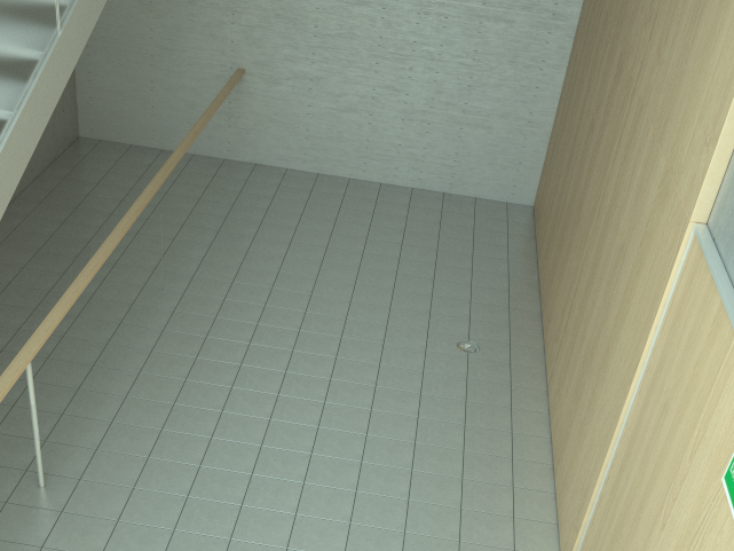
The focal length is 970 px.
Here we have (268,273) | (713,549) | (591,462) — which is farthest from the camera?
(268,273)

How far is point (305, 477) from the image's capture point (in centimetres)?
591

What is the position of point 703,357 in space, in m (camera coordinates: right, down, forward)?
(1.29, 0.32, 3.90)

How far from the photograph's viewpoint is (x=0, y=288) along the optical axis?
7.66 meters

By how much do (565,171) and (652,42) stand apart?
2.59 meters

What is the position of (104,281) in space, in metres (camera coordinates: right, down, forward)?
(-2.06, 0.04, 7.98)

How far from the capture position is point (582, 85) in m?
8.87

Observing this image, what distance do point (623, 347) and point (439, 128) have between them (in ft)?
18.5

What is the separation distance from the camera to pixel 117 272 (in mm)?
8157

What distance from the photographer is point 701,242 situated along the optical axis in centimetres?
430

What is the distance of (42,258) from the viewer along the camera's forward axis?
821cm

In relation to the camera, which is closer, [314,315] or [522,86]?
[314,315]

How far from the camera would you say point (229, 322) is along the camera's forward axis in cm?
762

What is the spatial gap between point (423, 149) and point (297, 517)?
573 centimetres

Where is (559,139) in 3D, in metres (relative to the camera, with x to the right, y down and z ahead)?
(1.71, -1.13, 9.66)

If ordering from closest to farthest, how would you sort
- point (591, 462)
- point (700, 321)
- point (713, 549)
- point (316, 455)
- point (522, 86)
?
point (713, 549) < point (700, 321) < point (591, 462) < point (316, 455) < point (522, 86)

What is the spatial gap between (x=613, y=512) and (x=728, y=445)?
4.93 ft

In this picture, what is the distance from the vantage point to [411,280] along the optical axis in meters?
8.72

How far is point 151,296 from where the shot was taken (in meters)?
7.85

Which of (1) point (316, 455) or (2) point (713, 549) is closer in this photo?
(2) point (713, 549)

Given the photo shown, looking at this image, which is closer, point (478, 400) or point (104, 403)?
point (104, 403)

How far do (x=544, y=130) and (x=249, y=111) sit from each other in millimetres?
2890

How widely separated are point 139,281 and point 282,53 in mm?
3240
